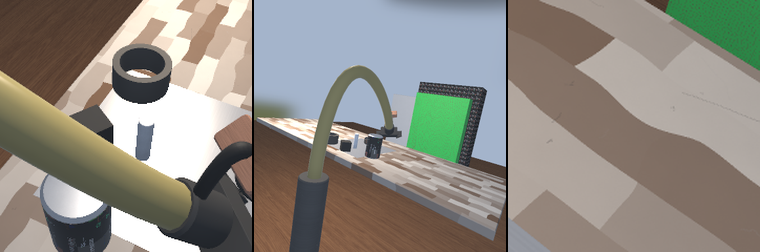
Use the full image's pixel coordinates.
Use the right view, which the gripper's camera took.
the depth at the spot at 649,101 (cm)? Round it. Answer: ~29 cm
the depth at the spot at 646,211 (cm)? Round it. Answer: ~24 cm
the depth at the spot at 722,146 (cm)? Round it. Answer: ~28 cm
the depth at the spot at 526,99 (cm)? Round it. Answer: ~27 cm
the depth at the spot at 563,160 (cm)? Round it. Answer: ~25 cm
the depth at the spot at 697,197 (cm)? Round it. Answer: ~26 cm
